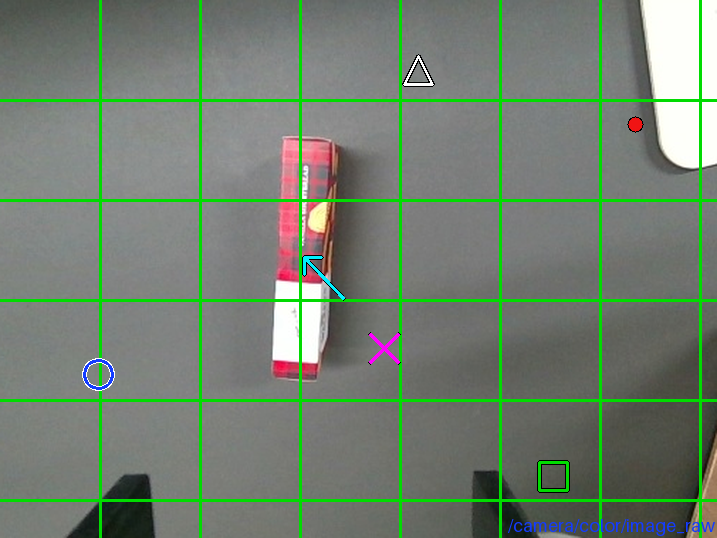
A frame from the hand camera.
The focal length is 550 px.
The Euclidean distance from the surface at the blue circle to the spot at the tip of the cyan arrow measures three hundred six millimetres.
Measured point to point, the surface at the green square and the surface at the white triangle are four hundred fifty-seven millimetres apart.
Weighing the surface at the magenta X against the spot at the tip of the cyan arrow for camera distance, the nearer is the spot at the tip of the cyan arrow.
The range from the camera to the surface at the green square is six hundred seven millimetres.
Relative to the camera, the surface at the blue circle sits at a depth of six hundred six millimetres.
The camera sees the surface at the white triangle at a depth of five hundred forty-one millimetres.
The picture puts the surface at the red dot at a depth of five hundred forty-one millimetres.
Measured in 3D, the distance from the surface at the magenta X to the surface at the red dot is three hundred thirty-two millimetres.
